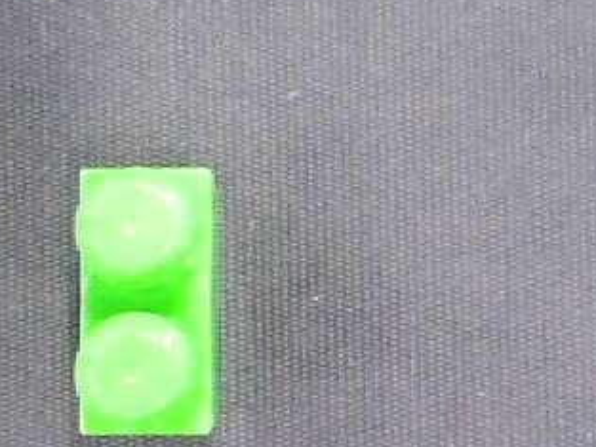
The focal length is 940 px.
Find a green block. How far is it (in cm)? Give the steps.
Location: (145, 221)
Endpoints: (145, 168), (145, 432)
Size in pixels = 432 - 168 = 264 px
True size ≈ 5.9 cm
Depth = focal length × true size / size in pixels = 940 × 5.9 / 264 = 21.0 cm
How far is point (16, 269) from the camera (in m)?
0.251
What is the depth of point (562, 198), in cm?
24.5
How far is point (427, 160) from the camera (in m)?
0.246
